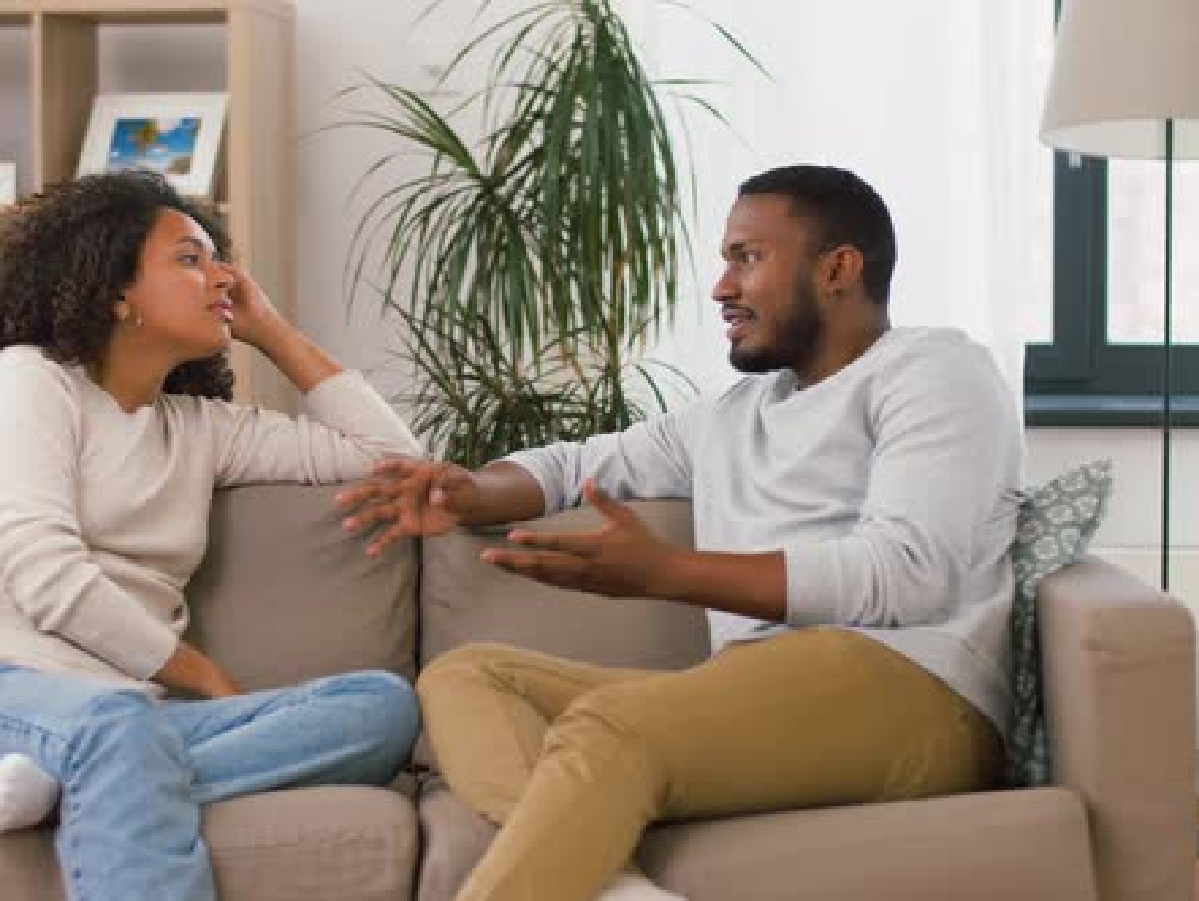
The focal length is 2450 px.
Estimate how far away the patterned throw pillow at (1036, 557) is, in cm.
284.0
